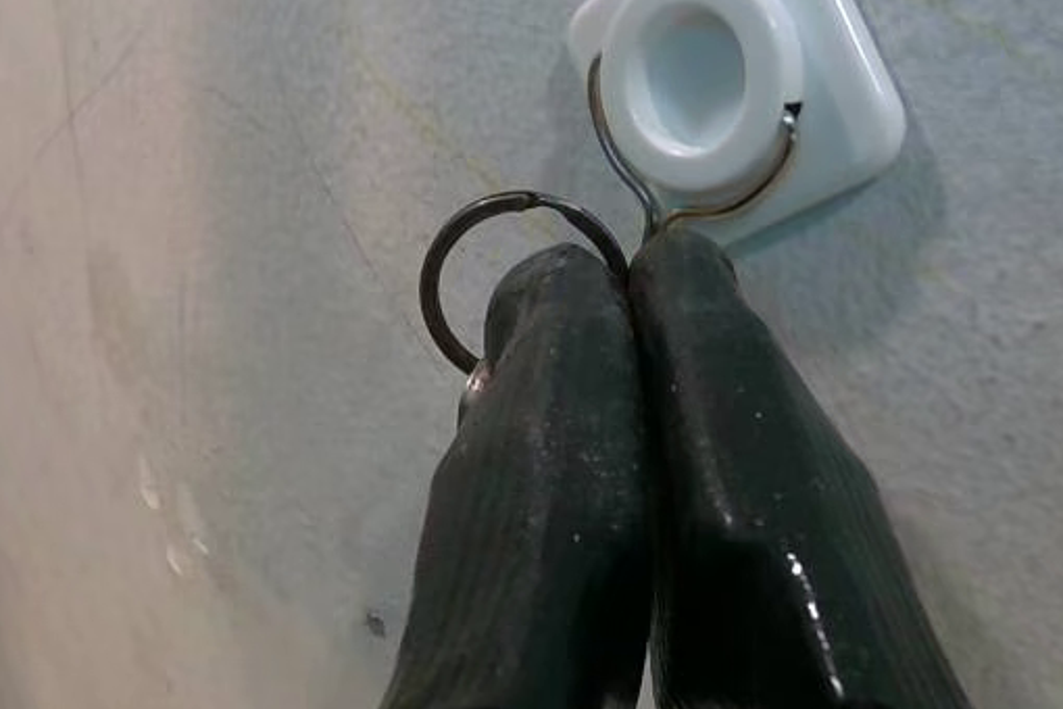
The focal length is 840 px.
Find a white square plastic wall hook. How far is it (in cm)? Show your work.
Position in the image: (730, 23)
Edge pixels: (609, 120), (853, 2)
Apparent span = sqrt((853 - 609)^2 + (120 - 2)^2) = 271 px
Real span ≈ 3.4 cm
Depth = focal length * real span / apparent span = 840 * 3.4 / 271 = 10.5 cm
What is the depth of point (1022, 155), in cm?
9.1
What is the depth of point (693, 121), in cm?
11.2
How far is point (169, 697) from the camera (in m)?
0.313
